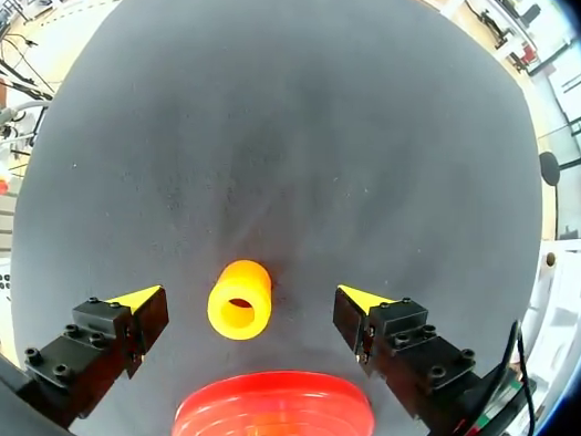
Query: Is the gap between the camera and the point at (x=441, y=115) smaller than 0.4 m?
a: Yes b: No
Result: a
Query: In this picture, how far from the camera is the point at (x=173, y=26)?
a: 0.311 m b: 0.142 m
Result: b
Query: How much distance separates the camera from the point at (x=244, y=97)?
a: 0.146 m b: 0.236 m
Result: a
Query: So how far is the point at (x=197, y=258) from the point at (x=104, y=193)?
a: 0.296 m b: 0.088 m c: 0.161 m d: 0.048 m
Result: b
Query: Guess how far the point at (x=112, y=97) is from the lens.
a: 0.133 m b: 0.070 m
Result: a
Query: Can you tell if the point at (x=197, y=258) is more than 0.06 m away from the camera?
a: No b: Yes
Result: b
Query: Taking depth into account, what's the distance between the point at (x=173, y=26) and the point at (x=441, y=115)?
a: 0.435 m b: 0.728 m c: 0.260 m
Result: c
